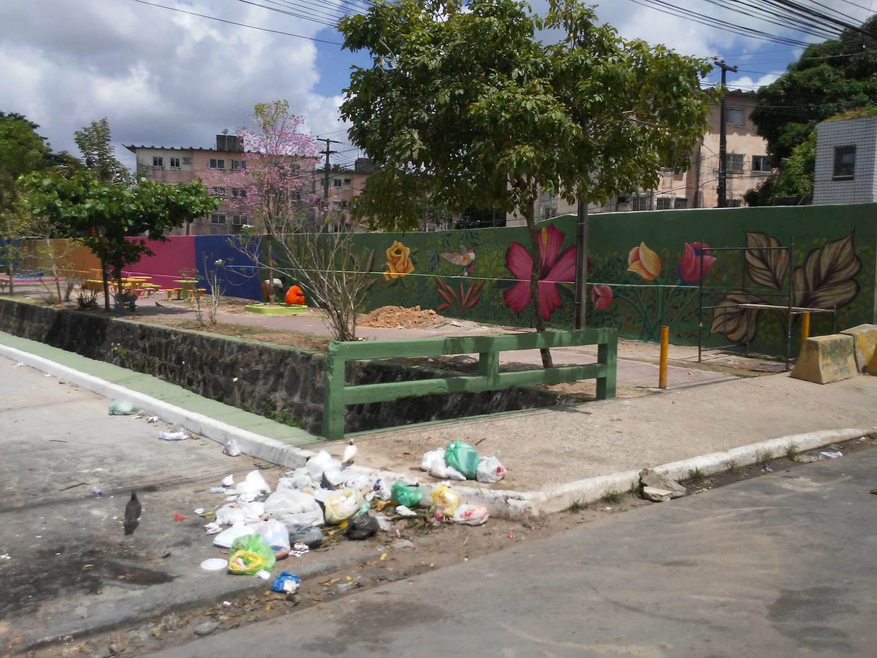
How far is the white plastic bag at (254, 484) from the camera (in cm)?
635.5
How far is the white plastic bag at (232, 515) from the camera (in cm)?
577.7
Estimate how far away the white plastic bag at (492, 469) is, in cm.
628.5
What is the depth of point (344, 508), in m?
5.76
